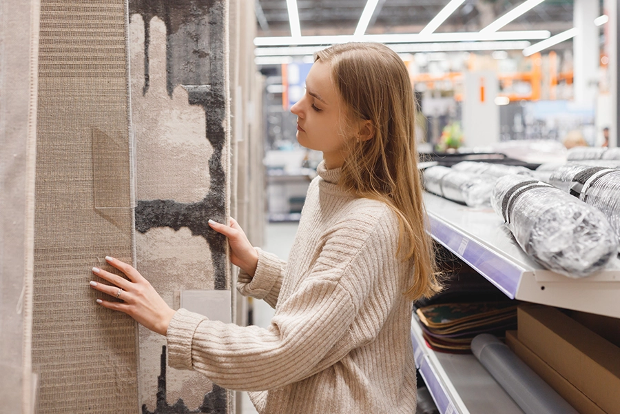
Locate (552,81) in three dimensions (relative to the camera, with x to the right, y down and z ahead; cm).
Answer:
(476, -246, 1134)

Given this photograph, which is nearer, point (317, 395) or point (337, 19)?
point (317, 395)

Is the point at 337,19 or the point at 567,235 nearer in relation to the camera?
the point at 567,235

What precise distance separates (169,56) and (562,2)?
16.0 meters

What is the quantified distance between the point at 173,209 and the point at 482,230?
70cm

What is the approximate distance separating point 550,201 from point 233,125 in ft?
3.94

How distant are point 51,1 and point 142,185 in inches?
15.9

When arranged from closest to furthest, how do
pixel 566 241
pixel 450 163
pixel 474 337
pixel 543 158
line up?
pixel 566 241
pixel 474 337
pixel 450 163
pixel 543 158

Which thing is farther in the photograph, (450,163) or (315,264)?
(450,163)

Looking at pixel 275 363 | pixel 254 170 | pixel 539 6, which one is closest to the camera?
pixel 275 363

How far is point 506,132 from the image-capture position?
955 cm

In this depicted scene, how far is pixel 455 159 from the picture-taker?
2.84 meters

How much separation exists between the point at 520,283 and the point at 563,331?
26.9 inches

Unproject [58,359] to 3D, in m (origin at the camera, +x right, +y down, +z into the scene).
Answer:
(-0.49, 0.30, 1.13)

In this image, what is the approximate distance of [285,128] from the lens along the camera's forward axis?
11.4 meters

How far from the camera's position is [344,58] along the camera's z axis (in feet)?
4.04

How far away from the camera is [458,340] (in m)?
1.85

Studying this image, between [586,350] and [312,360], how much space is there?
0.70 meters

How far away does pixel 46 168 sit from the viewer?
1.10m

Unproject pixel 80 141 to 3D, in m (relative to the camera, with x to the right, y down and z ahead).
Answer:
(-0.44, -0.13, 1.11)

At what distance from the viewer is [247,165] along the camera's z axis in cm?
304

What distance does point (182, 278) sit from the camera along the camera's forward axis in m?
1.28

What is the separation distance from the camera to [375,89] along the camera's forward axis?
48.8 inches
